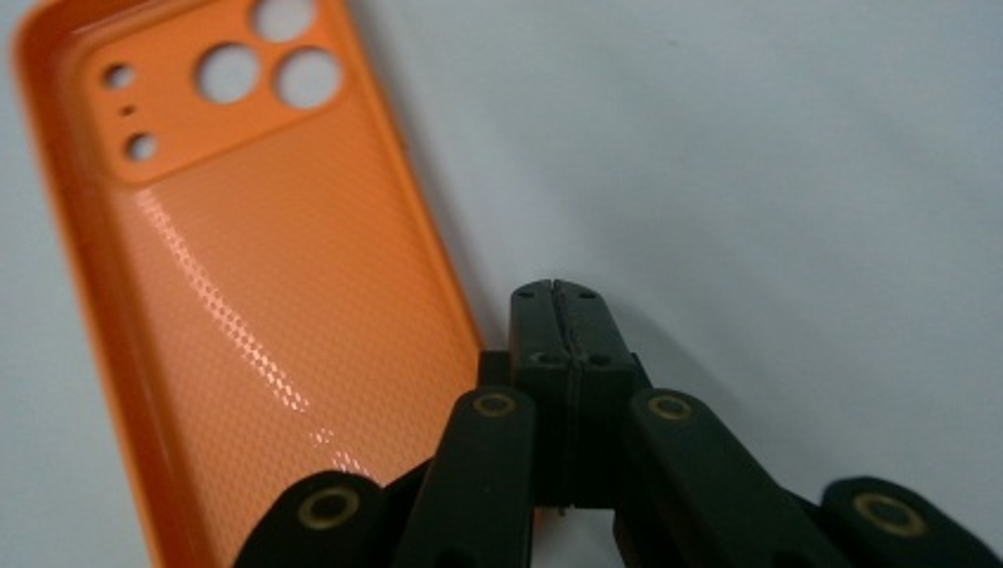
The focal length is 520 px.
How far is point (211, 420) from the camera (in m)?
0.098
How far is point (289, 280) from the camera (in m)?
0.101
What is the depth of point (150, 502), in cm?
9.3
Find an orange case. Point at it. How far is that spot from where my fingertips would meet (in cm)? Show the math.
Where the fingertips would meet: pixel (541, 323), depth ≈ 11.2 cm
Orange case: pixel (282, 334), depth ≈ 10.0 cm
Ahead = object depth − fingertip depth = 10.0 − 11.2 = -1.2 cm
Right of the fingertips ≈ -5.1 cm
Down from the fingertips ≈ 0.1 cm
Distance = √(ahead² + right² + down²) = √((-1.2)² + (-5.1)² + 0.1²) = 5.2 cm
